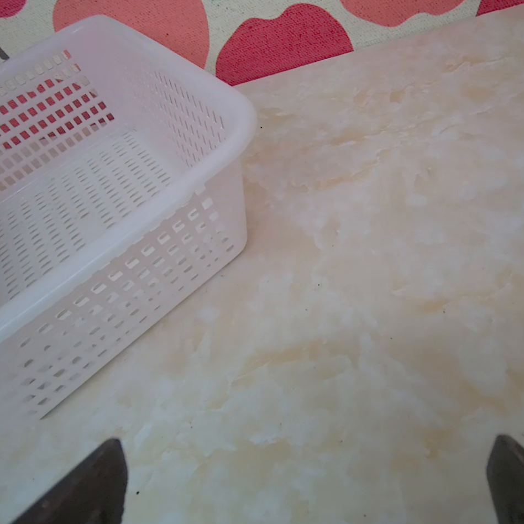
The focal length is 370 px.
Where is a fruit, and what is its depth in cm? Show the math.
Position in the image: (268, 45)
Edges: (217, 58), (339, 23)
Span in the image = sqrt((339 - 217)**2 + (58 - 23)**2) = 127 px
Real span ~ 15.9 cm
Distance = focal length * real span / span in the image = 370 * 15.9 / 127 = 46.3 cm
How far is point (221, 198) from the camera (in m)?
0.23
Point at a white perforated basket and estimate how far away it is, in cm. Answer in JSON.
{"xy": [21, 223], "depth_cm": 38.1}
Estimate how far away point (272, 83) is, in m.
0.44
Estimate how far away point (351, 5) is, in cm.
44.3
